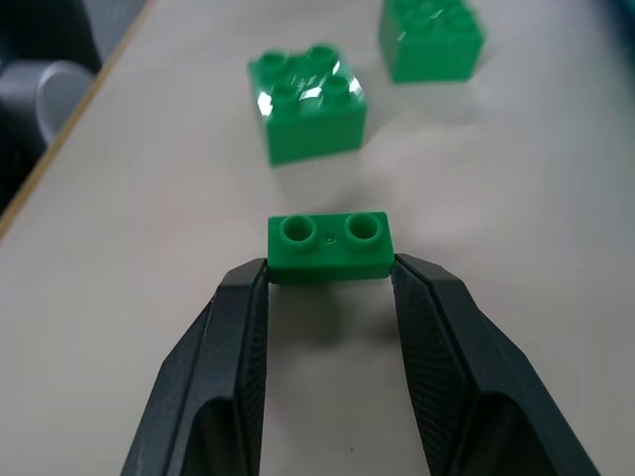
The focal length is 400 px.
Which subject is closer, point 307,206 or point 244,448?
point 244,448

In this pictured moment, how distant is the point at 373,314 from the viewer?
0.10 m

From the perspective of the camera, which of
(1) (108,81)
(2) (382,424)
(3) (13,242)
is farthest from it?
(1) (108,81)

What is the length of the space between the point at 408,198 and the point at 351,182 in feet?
0.06

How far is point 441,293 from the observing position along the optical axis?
0.07 metres

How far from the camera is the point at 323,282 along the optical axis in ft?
0.36

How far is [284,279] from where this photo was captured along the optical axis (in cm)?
10.1

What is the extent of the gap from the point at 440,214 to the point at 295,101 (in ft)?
0.19

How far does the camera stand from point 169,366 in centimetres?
6.3

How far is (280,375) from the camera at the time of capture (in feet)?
0.32

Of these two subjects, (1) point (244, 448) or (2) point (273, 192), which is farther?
(2) point (273, 192)

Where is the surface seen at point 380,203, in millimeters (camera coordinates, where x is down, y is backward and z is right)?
(-11, -126, 20)

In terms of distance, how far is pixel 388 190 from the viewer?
0.13 metres

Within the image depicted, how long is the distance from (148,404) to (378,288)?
67 mm

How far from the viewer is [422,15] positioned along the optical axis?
0.478 feet

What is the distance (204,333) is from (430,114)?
0.12m

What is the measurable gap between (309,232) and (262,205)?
0.03 meters

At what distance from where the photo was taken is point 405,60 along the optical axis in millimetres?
150

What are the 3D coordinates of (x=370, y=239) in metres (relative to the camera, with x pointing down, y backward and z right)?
(0.000, -0.094, 0.013)

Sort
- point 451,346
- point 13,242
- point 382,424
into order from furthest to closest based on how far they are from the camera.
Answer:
point 13,242 → point 382,424 → point 451,346

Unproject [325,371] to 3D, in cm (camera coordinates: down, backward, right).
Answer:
(3.3, -9.7, 0.2)

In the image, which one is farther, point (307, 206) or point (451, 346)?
point (307, 206)
